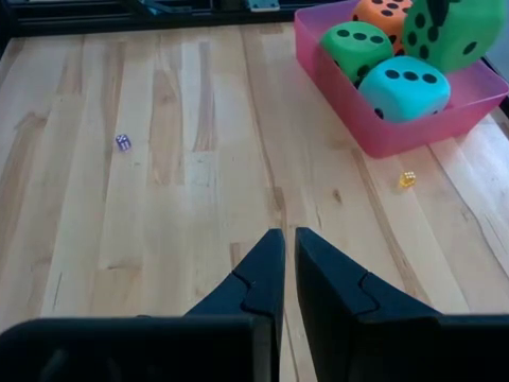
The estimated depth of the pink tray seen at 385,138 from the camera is 39.8 centimetres.
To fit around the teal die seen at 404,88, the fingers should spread 9.1 centimetres.
